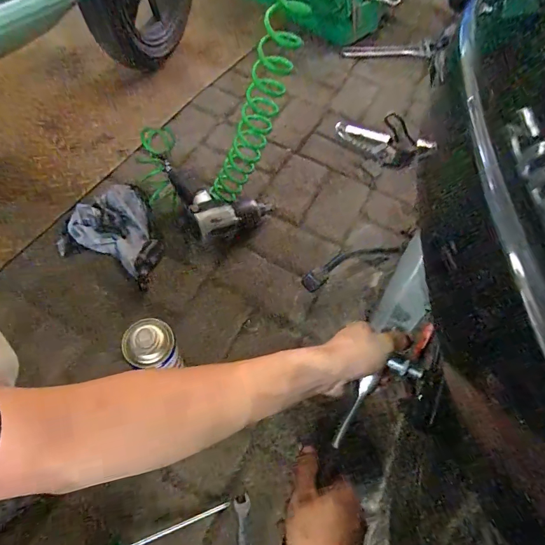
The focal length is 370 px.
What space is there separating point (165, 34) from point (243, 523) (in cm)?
118.0

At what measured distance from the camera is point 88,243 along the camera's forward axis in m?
0.73

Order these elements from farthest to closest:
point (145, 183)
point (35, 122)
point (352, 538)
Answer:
point (35, 122) → point (145, 183) → point (352, 538)

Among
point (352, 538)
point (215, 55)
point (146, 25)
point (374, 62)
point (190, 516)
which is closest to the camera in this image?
point (352, 538)

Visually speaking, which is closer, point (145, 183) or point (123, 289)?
point (123, 289)

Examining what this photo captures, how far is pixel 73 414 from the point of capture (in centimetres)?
25.7

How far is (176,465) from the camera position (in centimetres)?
55.2

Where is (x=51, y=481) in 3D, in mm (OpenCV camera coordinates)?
(-156, 147, 248)

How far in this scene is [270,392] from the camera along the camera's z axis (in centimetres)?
32.8

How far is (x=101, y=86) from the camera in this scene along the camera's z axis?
1.06 m

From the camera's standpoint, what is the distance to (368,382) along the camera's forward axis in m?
0.39

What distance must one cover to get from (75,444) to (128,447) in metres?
0.04

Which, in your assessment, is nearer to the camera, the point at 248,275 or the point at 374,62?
the point at 248,275

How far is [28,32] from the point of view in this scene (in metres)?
0.56

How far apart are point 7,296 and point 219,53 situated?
922 millimetres

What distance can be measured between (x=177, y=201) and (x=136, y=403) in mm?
562

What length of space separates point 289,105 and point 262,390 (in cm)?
87.8

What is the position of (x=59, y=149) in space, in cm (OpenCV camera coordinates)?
(-51.7, -30.0, 86.2)

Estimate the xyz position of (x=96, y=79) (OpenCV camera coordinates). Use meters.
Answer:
(-0.514, -0.563, 1.049)

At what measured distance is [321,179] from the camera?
0.93 meters

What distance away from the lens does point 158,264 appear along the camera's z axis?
0.72 meters

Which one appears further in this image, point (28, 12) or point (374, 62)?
point (374, 62)

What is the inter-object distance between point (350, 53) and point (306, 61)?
18.0 centimetres
